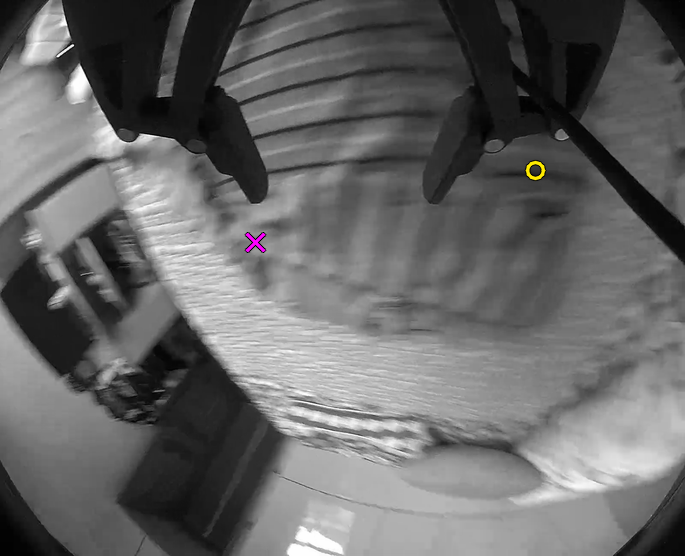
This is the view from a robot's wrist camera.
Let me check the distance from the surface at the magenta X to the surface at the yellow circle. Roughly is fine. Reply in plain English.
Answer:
Measured in 3D, the distance from the surface at the magenta X to the surface at the yellow circle is 13 inches.
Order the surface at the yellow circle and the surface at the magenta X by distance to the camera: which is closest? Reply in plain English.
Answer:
Of the surface at the yellow circle and the surface at the magenta X, nearest the camera position is the surface at the yellow circle.
